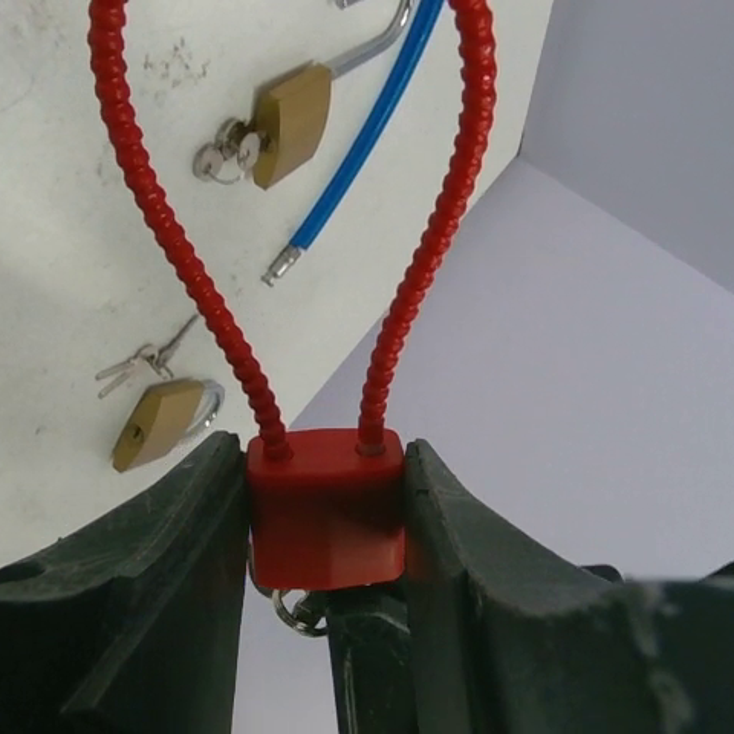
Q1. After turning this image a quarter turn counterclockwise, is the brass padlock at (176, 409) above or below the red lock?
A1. Below.

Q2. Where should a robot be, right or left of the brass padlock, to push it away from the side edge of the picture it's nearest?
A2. Left.

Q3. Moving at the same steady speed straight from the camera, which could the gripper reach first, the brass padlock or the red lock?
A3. The red lock.

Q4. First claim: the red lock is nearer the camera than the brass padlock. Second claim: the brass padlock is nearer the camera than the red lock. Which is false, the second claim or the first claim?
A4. The second claim.

